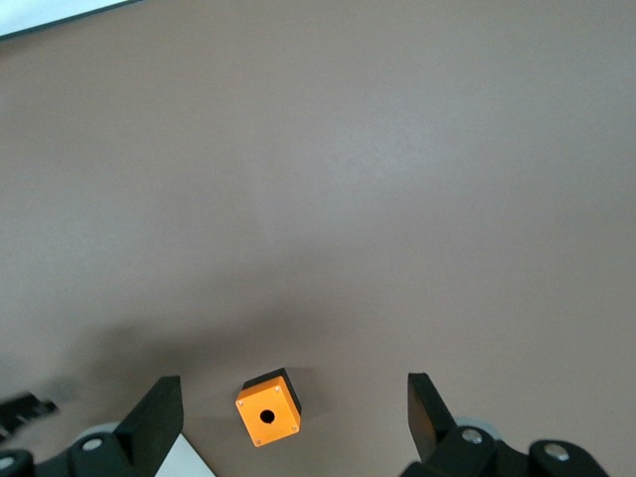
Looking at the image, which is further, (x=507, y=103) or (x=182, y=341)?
(x=182, y=341)

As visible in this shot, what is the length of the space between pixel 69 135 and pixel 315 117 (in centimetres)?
37.8

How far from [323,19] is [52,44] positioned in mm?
404

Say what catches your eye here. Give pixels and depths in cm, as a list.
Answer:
- orange cube (269,411): 57.5 cm

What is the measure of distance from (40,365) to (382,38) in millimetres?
746

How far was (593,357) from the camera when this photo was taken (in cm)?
60.3

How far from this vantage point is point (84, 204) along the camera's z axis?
595 mm

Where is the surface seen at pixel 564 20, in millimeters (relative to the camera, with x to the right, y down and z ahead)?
(353, -317, 550)

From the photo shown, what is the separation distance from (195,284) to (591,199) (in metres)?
0.623

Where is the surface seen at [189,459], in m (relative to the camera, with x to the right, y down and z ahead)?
(-0.217, 0.363, 0.630)

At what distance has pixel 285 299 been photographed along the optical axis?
604mm

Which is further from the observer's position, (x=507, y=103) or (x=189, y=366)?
(x=189, y=366)

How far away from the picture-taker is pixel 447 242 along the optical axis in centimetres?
58.9

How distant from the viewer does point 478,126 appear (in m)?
0.570

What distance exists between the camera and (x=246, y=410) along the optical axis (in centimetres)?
56.2

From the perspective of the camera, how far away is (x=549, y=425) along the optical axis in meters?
0.617

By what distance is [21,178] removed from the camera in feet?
1.941
